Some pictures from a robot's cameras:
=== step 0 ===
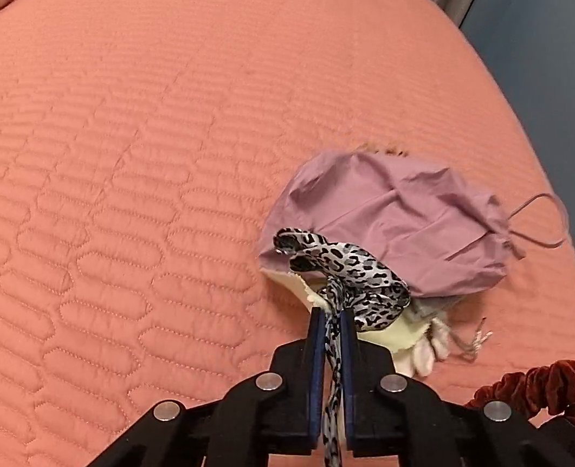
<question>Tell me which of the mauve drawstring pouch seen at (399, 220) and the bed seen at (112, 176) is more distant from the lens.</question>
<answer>Of the two, the mauve drawstring pouch seen at (399, 220) and the bed seen at (112, 176), the farther is the bed.</answer>
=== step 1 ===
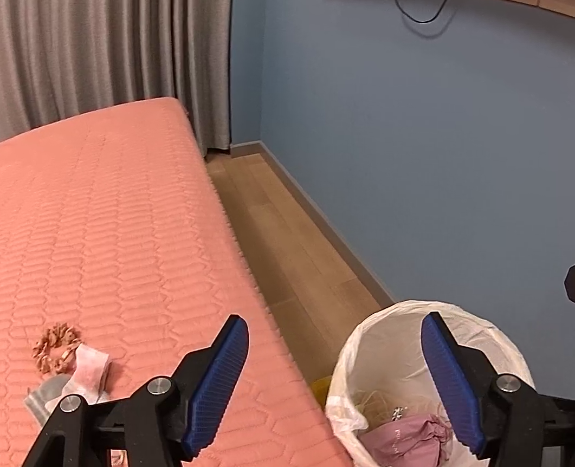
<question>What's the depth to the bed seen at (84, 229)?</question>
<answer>The bed seen at (84, 229) lies at roughly 51.6cm from the camera.</answer>
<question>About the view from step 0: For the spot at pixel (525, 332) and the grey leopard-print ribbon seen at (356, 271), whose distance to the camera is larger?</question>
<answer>Seen from the camera, of the spot at pixel (525, 332) and the grey leopard-print ribbon seen at (356, 271) the further one is the spot at pixel (525, 332).</answer>
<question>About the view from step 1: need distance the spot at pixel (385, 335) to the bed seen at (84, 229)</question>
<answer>The real-world distance between the spot at pixel (385, 335) and the bed seen at (84, 229) is approximately 51.6cm.</answer>
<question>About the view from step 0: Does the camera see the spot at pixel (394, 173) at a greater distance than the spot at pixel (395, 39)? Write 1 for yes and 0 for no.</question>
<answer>0</answer>
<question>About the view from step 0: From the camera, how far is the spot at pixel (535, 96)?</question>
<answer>The distance from the camera to the spot at pixel (535, 96) is 92.6cm.</answer>
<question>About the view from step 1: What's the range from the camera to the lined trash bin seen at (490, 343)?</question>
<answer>The depth at the lined trash bin seen at (490, 343) is 35.8cm.</answer>
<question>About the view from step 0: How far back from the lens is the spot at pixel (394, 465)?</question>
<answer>The distance between the camera and the spot at pixel (394, 465) comes out to 15.7cm.</answer>
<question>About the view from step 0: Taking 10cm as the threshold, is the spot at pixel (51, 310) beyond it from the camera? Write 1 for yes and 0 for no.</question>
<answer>1</answer>
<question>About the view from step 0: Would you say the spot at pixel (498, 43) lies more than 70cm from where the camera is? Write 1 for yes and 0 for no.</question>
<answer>1</answer>
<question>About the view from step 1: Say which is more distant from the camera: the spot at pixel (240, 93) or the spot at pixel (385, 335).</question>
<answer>Seen from the camera, of the spot at pixel (240, 93) and the spot at pixel (385, 335) the further one is the spot at pixel (240, 93).</answer>
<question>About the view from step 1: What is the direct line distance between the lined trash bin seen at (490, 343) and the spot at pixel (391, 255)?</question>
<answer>Measured point to point, the lined trash bin seen at (490, 343) and the spot at pixel (391, 255) are 60.2cm apart.</answer>
